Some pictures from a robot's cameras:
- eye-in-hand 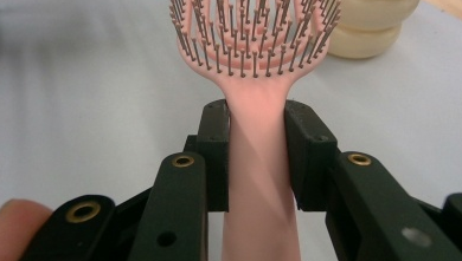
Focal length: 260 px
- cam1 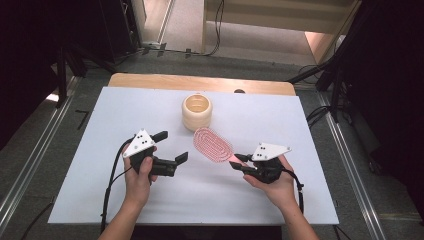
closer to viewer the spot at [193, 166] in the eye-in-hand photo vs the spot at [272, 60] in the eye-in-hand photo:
The spot at [193, 166] in the eye-in-hand photo.
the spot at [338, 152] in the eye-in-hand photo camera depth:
78 millimetres.
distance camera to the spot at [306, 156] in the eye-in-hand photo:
78 millimetres.
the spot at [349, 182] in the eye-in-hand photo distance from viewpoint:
65 millimetres.
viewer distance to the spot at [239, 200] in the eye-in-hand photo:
91 millimetres.
